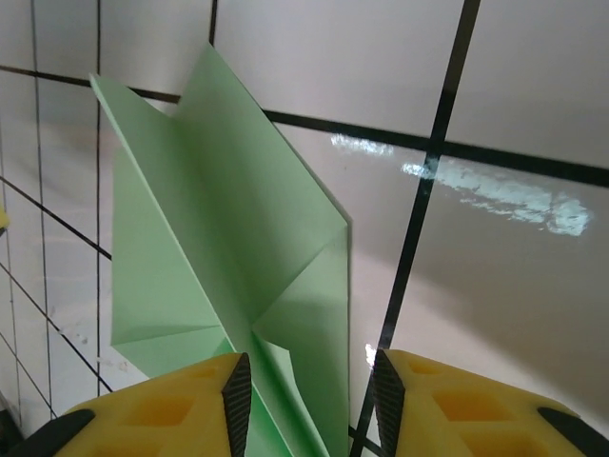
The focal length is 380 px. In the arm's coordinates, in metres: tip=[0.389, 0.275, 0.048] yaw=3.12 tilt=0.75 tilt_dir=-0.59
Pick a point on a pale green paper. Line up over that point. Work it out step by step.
Pale green paper: pixel (231, 249)
Going straight down, the gripper lands at: (378, 331)
Gap right in the image ≈ -0.069 m
Gap up in the image ≈ 0.023 m
Image right, in the arm's axes = (cos(yaw), sin(yaw)) = (cos(3.12), sin(3.12)) = (-1.000, 0.022)
Image up, in the arm's axes = (-sin(yaw), cos(yaw)) = (-0.022, -1.000)
Move = gap right * image right + gap up * image up = -0.069 * (-1.000, 0.022) + 0.023 * (-0.022, -1.000) = (0.068, -0.025) m
New position = tip + move = (0.389, 0.275) + (0.068, -0.025) = (0.457, 0.250) m
Length of the move = sqrt(0.068^2 + (-0.025)^2) = 0.072 m
Lined up before moving (within 0.02 m)? 0.072 >= 0.02, so no
